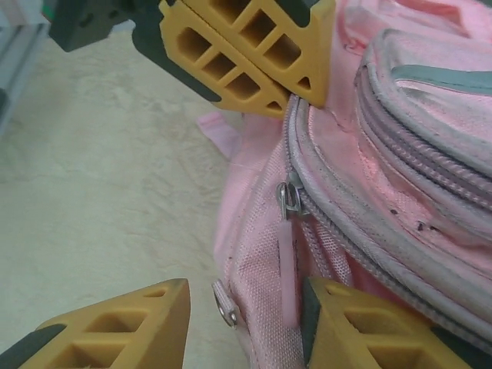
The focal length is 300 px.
Euclidean distance to the metal slider seen at (290, 198) from fingertips: 3.2 centimeters
